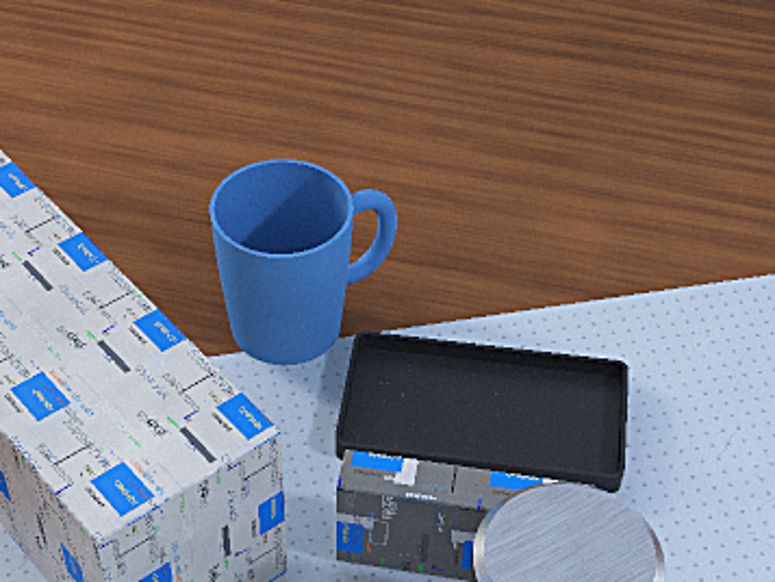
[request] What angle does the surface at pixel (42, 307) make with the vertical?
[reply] 90°
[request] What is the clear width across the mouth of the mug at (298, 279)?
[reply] 0.066 m
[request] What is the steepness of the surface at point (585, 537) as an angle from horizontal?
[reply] 0°
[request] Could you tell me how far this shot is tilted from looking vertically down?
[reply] 44°
